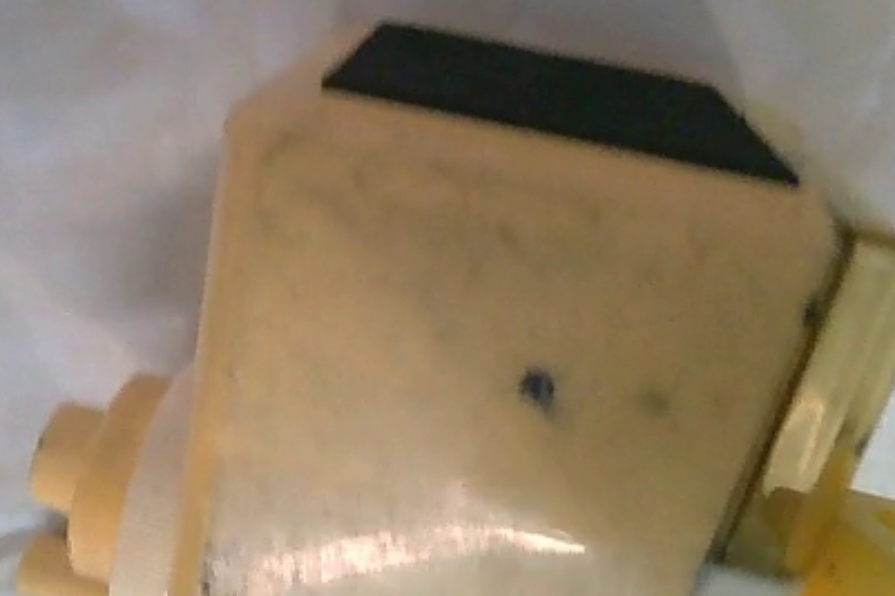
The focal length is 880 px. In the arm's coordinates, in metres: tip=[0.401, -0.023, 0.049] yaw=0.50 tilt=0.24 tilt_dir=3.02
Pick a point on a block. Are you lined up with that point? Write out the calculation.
Block: at (512, 436)
Where the gripper would land: (361, 530)
Error right in the image ≈ 0.015 m
Error up in the image ≈ 0.023 m
Image right, in the arm's axes = (cos(yaw), sin(yaw)) = (cos(0.50), sin(0.50)) = (0.878, 0.479)
Image up, in the arm's axes = (-sin(yaw), cos(yaw)) = (-0.479, 0.878)
Move = error right × image right + error up × image up = 0.015 × (0.878, 0.479) + 0.023 × (-0.479, 0.878) = (0.002, 0.027) m
New position = tip + move = (0.401, -0.023) + (0.002, 0.027) = (0.403, 0.004) m
Length of the move = √(0.002² + 0.027²) = 0.027 m
Lined up (within 0.02 m)? 0.027 ≥ 0.02, so no
